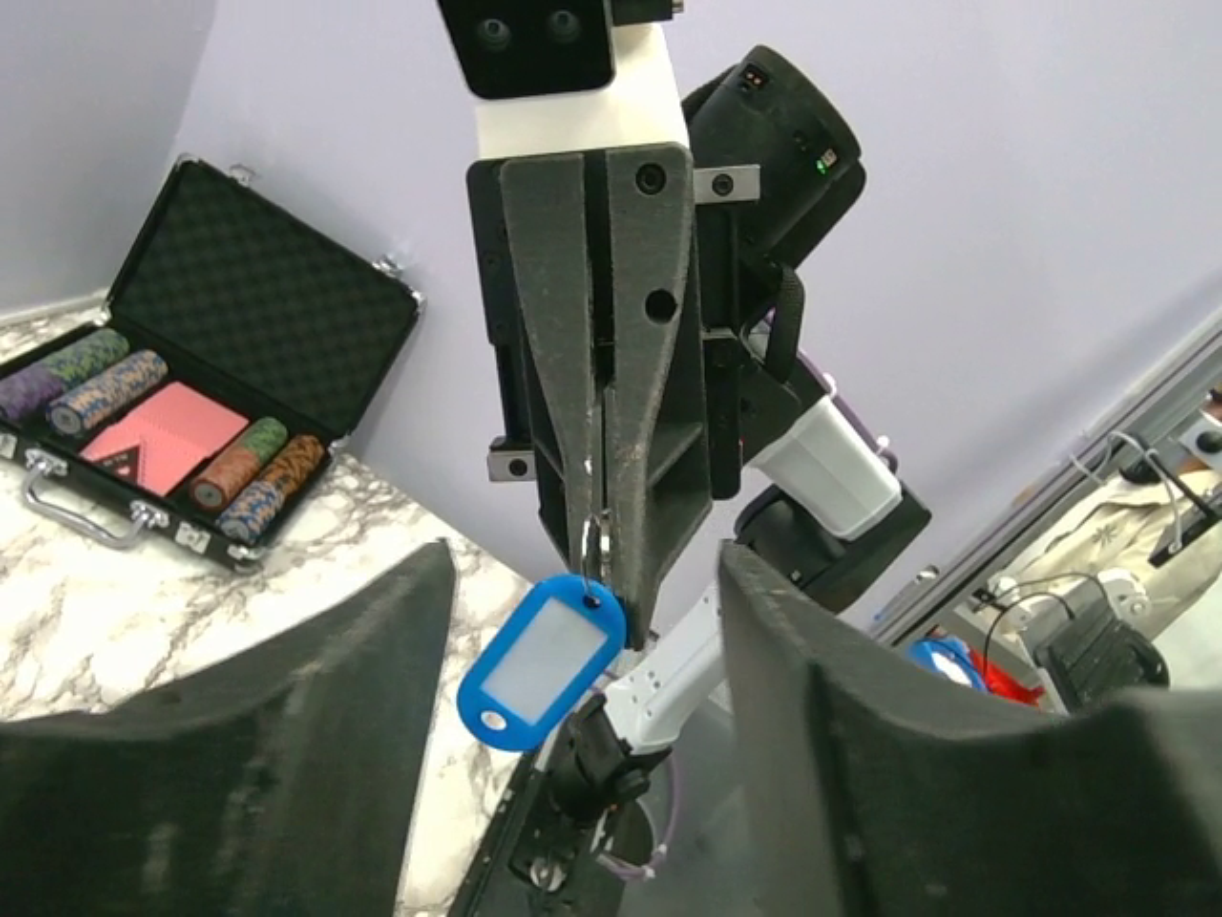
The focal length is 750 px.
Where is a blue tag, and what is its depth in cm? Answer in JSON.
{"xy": [566, 631], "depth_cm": 15.2}
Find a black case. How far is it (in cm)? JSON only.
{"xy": [264, 316], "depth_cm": 85.9}
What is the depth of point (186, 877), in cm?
6.2
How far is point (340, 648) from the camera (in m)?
0.09
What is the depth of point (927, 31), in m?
0.67
